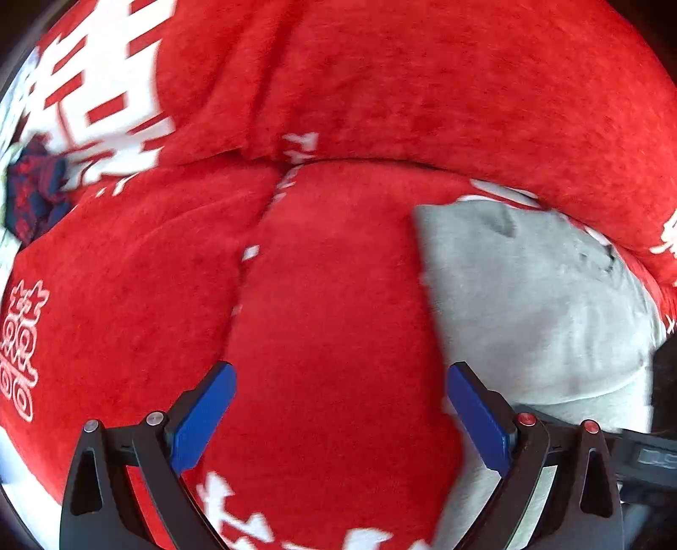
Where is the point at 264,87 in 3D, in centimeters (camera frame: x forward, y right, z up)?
(17.3, -6.6, 17.5)

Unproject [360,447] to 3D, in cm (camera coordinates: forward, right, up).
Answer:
(15.3, 1.4, -10.9)

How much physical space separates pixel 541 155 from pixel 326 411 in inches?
11.11

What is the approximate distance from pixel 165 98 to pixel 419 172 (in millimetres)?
272

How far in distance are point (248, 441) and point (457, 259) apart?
216 mm

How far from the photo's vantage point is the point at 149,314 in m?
0.181

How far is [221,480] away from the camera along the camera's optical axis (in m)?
0.149

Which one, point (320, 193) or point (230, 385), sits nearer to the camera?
point (230, 385)

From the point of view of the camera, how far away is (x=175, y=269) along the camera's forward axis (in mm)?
200

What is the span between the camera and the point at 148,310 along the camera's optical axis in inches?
7.17

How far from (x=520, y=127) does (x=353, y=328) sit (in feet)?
0.715

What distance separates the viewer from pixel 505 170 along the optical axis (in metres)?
0.198

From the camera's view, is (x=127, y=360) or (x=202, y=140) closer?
(x=127, y=360)

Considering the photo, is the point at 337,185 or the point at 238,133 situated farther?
the point at 337,185

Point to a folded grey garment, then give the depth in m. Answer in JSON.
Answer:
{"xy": [529, 305], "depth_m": 0.182}

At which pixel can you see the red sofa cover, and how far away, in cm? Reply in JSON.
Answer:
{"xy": [330, 317], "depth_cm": 19.5}

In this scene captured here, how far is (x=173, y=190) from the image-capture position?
222 mm

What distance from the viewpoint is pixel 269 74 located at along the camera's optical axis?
0.162m

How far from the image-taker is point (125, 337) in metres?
0.168
